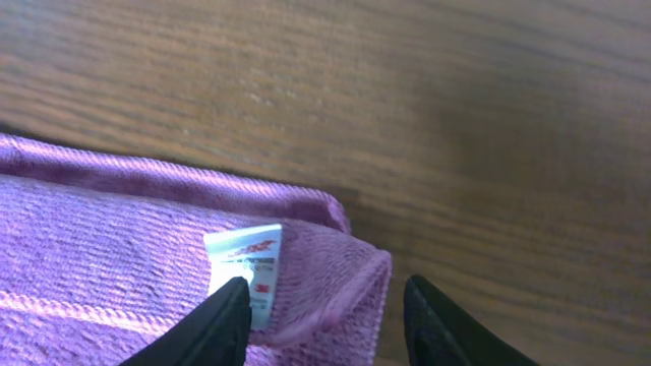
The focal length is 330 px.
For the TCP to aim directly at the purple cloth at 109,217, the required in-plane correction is 3.2 inches left and 0.3 inches up.
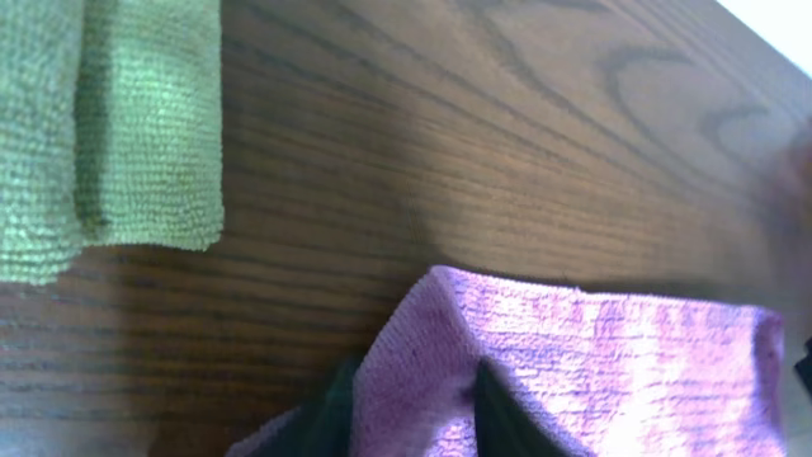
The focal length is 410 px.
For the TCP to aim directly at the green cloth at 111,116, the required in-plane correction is 2.3 inches left and 2.2 inches up.
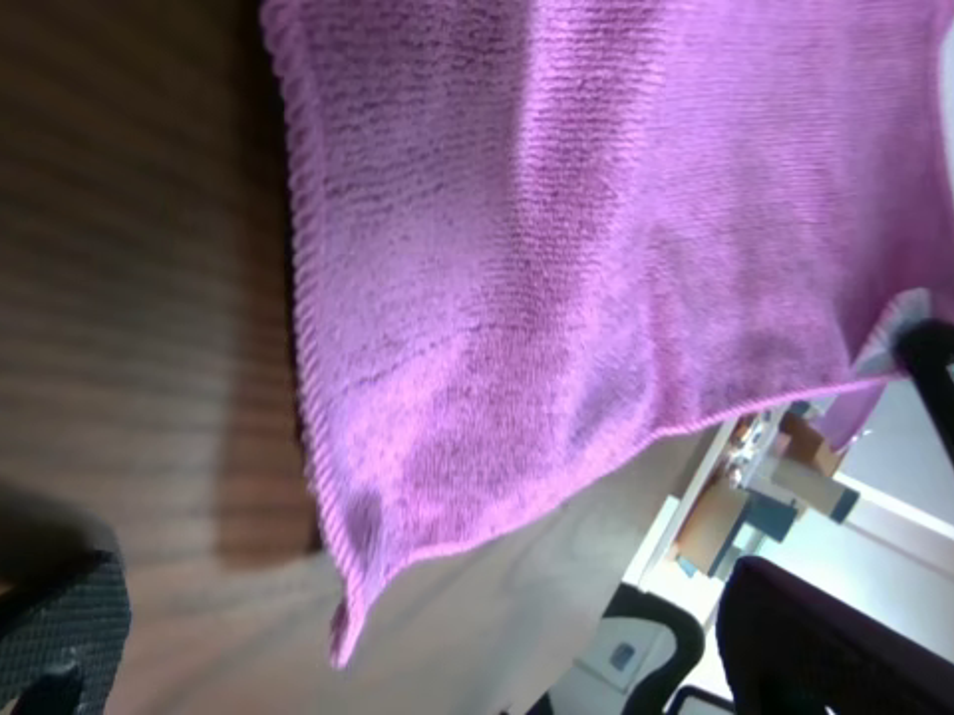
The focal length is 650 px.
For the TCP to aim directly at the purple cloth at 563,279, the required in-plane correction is 1.5 inches right and 0.8 inches up.
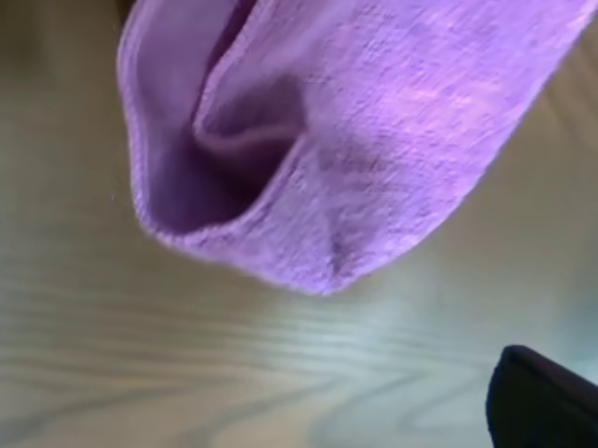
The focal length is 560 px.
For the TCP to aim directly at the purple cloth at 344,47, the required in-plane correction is 1.4 inches right and 1.3 inches up.
